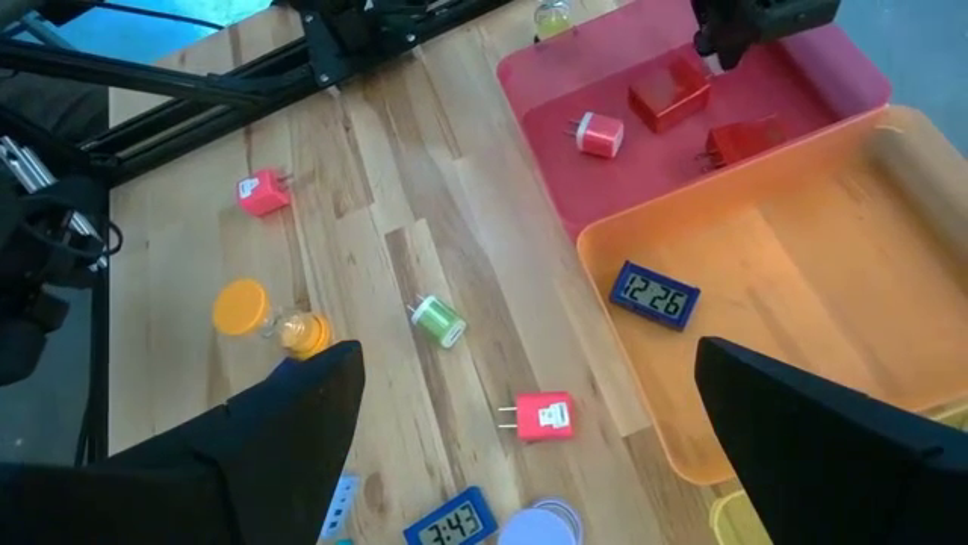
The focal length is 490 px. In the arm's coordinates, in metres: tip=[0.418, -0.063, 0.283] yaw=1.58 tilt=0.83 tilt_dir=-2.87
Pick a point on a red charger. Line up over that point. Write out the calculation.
Red charger: at (542, 423)
Where the gripper would land: (614, 457)
Gap right in the picture ≈ -0.046 m
Gap up in the picture ≈ 0.021 m
Picture right, in the arm's axes = (cos(yaw), sin(yaw)) = (cos(1.58), sin(1.58)) = (-0.009, 1.000)
Picture up, in the arm's axes = (-sin(yaw), cos(yaw)) = (-1.000, -0.009)
Move = gap right × picture right + gap up × picture up = -0.046 × (-0.009, 1.000) + 0.021 × (-1.000, -0.009) = (-0.021, -0.046) m
New position = tip + move = (0.418, -0.063) + (-0.021, -0.046) = (0.397, -0.109) m
Length of the move = √((-0.021)² + (-0.046)²) = 0.051 m
Lined up to begin with (within 0.02 m)? 0.051 ≥ 0.02, so no
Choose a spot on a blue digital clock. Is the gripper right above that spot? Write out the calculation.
Blue digital clock: at (651, 294)
Where the gripper would land: (614, 457)
Gap right in the picture ≈ 0.041 m
Gap up in the picture ≈ 0.118 m
Picture right, in the arm's axes = (cos(yaw), sin(yaw)) = (cos(1.58), sin(1.58)) = (-0.009, 1.000)
Picture up, in the arm's axes = (-sin(yaw), cos(yaw)) = (-1.000, -0.009)
Move = gap right × picture right + gap up × picture up = 0.041 × (-0.009, 1.000) + 0.118 × (-1.000, -0.009) = (-0.118, 0.040) m
New position = tip + move = (0.418, -0.063) + (-0.118, 0.040) = (0.300, -0.023) m
Length of the move = √((-0.118)² + 0.040²) = 0.125 m
Lined up (within 0.02 m)? 0.125 ≥ 0.02, so no
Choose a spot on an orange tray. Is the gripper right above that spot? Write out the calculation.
Orange tray: at (814, 236)
Where the gripper would land: (614, 457)
Gap right in the picture ≈ 0.171 m
Gap up in the picture ≈ 0.158 m
Picture right, in the arm's axes = (cos(yaw), sin(yaw)) = (cos(1.58), sin(1.58)) = (-0.009, 1.000)
Picture up, in the arm's axes = (-sin(yaw), cos(yaw)) = (-1.000, -0.009)
Move = gap right × picture right + gap up × picture up = 0.171 × (-0.009, 1.000) + 0.158 × (-1.000, -0.009) = (-0.160, 0.170) m
New position = tip + move = (0.418, -0.063) + (-0.160, 0.170) = (0.258, 0.107) m
Length of the move = √((-0.160)² + 0.170²) = 0.233 m
Lined up (within 0.02 m)? 0.233 ≥ 0.02, so no
